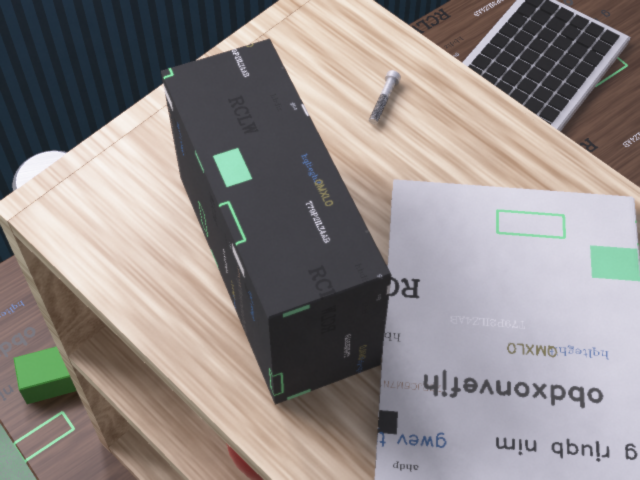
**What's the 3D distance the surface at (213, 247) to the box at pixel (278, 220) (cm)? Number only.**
9.4

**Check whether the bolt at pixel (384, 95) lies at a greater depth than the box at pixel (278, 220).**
yes

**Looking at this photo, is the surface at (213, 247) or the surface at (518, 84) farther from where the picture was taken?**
surface at (518, 84)

